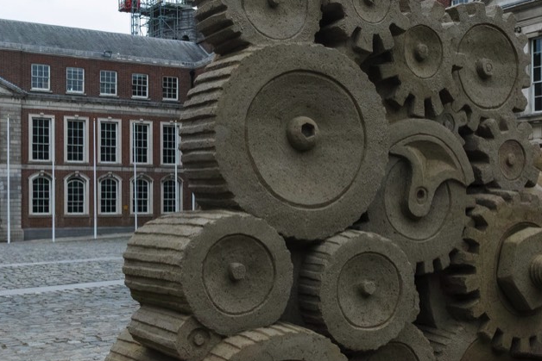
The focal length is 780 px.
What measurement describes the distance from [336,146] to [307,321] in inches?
36.4

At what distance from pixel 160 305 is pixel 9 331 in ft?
24.8

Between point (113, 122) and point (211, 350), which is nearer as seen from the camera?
point (211, 350)

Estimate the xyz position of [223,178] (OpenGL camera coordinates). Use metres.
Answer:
(-0.22, 0.01, -3.74)

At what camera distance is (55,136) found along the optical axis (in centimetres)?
4582

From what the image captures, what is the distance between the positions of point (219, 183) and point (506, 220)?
190 centimetres

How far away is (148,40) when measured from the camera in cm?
5118

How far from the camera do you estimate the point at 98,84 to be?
157 feet

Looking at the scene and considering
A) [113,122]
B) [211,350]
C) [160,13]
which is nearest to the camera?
[211,350]

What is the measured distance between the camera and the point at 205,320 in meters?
3.52

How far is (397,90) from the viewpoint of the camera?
448cm

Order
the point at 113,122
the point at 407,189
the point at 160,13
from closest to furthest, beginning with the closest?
the point at 407,189, the point at 113,122, the point at 160,13

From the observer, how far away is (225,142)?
12.3 ft

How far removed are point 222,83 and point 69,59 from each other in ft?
149

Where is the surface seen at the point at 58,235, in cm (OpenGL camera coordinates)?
(-1173, -311, -4547)

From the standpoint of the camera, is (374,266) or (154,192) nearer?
(374,266)

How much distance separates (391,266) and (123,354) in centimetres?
148

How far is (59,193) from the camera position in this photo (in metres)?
45.9

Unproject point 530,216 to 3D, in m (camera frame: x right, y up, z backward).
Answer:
(1.62, -0.23, -4.76)

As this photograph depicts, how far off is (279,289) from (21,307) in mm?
10379

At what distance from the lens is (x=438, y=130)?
14.9 ft

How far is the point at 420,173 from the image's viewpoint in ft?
14.4
